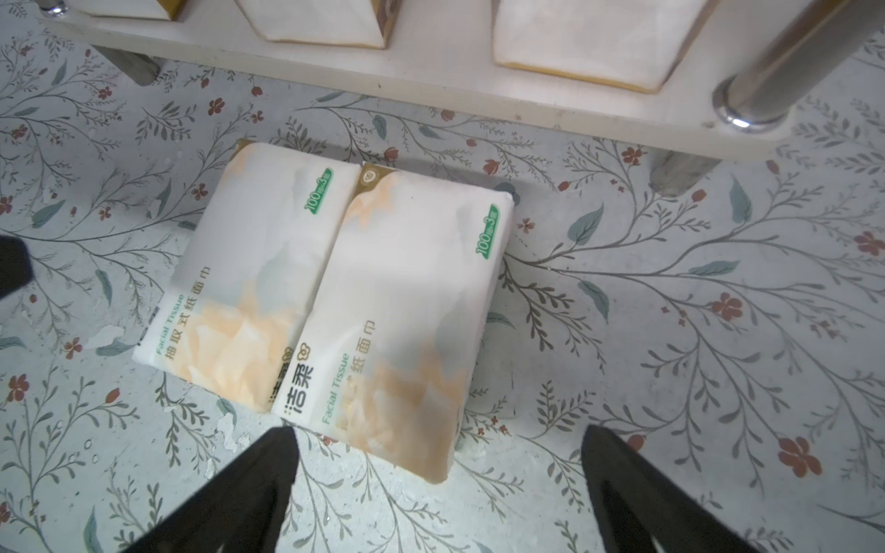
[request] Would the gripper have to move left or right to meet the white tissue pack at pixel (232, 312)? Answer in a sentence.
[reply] To center on the white tissue pack at pixel (232, 312), the arm must translate left.
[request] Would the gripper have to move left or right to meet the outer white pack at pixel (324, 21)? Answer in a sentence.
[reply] To center on the outer white pack at pixel (324, 21), the arm must translate left.
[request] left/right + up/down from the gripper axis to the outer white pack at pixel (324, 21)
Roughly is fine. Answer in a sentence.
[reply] To center the outer white pack at pixel (324, 21) on the tool axis, the gripper moves 7 cm to the left and 13 cm up.
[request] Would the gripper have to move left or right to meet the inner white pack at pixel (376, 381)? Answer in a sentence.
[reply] To center on the inner white pack at pixel (376, 381), the arm must translate left.
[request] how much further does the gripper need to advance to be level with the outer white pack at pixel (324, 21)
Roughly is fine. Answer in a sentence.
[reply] The fingertips would draw even with the outer white pack at pixel (324, 21) after a forward move of 15 cm.
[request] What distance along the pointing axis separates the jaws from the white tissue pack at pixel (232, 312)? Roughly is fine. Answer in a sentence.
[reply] To be level with the white tissue pack at pixel (232, 312), the gripper must still advance 7 cm.
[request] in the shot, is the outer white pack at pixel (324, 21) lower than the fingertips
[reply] No.
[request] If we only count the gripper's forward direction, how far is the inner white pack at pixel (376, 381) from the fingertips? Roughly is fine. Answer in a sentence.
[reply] The gripper's remaining advance to be level with the inner white pack at pixel (376, 381) is 4 cm.
